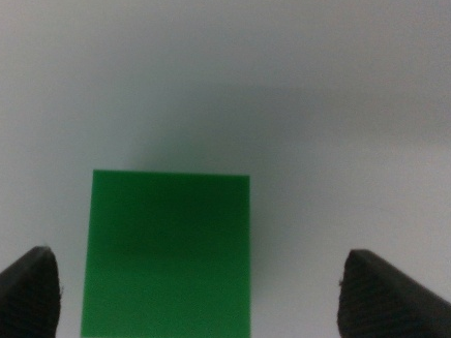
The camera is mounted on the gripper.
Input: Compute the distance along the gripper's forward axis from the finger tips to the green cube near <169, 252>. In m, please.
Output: About 0.023 m along the axis.
